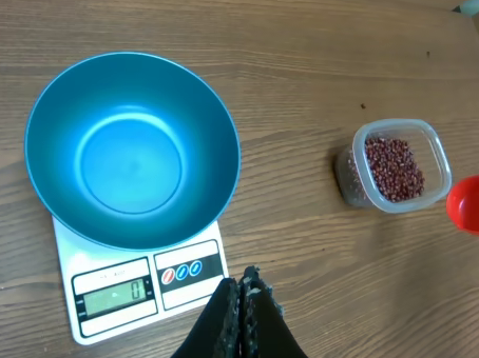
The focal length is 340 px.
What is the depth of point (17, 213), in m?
0.311
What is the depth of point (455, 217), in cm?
38.8
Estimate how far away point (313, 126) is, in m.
0.492
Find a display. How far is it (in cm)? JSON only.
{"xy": [125, 294], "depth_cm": 31.5}
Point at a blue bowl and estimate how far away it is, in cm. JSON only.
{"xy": [134, 153], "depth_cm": 33.2}
